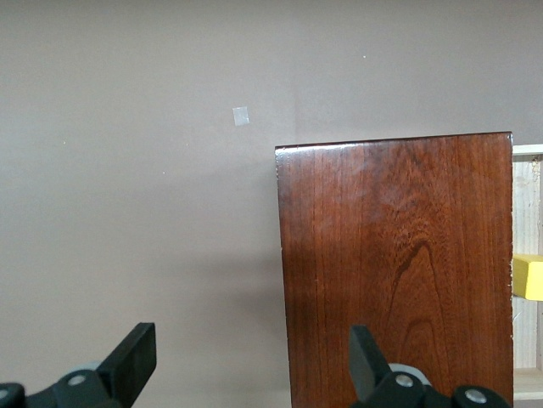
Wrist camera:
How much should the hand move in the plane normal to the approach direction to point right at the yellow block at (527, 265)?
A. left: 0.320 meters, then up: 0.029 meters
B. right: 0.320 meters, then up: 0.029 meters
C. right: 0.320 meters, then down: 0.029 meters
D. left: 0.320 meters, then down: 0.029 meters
C.
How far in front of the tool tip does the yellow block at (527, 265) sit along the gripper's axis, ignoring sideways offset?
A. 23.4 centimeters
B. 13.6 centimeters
A.
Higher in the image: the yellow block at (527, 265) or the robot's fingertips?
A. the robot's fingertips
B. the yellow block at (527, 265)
B.
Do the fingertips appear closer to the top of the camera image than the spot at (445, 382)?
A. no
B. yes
B.
